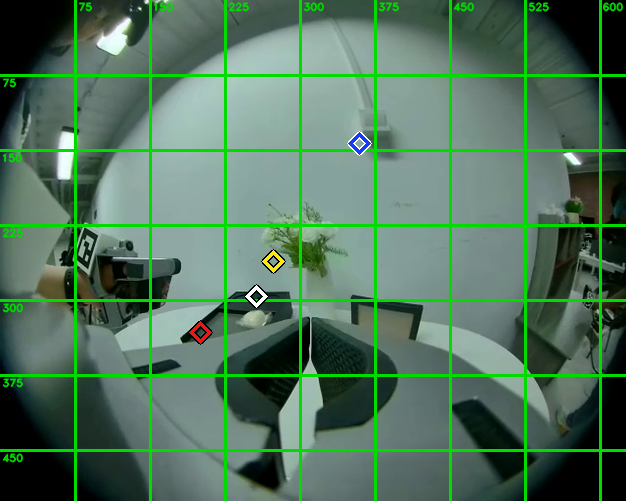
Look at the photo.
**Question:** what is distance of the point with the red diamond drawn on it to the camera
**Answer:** 28.4 cm

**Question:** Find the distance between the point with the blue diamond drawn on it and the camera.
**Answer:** 39.8 cm

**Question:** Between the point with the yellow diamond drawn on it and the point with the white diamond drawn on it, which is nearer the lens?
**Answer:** The point with the white diamond drawn on it

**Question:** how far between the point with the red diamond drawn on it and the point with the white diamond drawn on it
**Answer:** 19.2 cm

